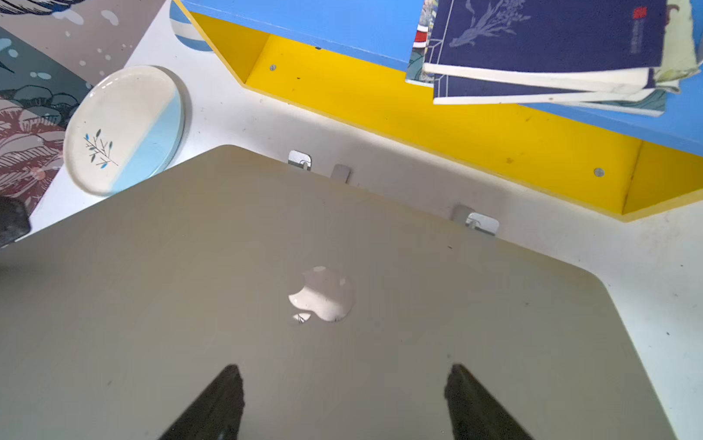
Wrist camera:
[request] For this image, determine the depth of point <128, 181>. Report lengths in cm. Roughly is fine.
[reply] 42 centimetres
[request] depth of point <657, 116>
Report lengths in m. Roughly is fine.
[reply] 0.20 metres
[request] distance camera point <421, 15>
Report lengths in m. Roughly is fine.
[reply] 0.24 metres
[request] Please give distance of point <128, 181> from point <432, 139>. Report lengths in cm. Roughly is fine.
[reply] 44 centimetres
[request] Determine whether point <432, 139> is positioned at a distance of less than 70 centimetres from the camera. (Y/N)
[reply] Y
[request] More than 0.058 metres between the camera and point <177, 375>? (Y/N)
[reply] Y
